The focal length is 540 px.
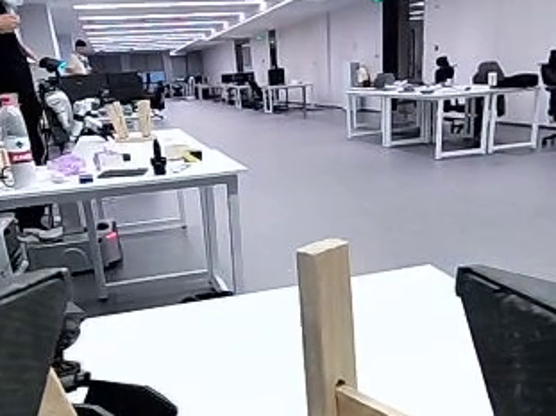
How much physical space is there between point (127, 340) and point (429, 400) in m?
0.417

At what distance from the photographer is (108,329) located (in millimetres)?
786

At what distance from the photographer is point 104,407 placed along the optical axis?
1.219 ft

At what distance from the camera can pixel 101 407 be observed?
14.47 inches

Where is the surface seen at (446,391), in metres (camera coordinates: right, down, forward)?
(0.182, 0.200, 0.583)

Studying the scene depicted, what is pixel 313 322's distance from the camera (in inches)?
11.77

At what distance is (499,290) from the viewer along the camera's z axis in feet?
0.279

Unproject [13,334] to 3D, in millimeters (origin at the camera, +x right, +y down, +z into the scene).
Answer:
(-40, 19, 78)

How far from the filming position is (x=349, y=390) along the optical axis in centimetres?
31.4

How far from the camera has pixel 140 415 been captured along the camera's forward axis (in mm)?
378

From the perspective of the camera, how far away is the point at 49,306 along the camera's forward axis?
0.090m

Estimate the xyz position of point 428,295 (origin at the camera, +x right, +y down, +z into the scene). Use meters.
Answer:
(0.226, 0.133, 0.822)

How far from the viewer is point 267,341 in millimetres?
718

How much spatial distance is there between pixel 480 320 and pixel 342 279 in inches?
8.28

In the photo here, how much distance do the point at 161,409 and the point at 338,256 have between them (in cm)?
18.9

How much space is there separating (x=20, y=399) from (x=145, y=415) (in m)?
0.328
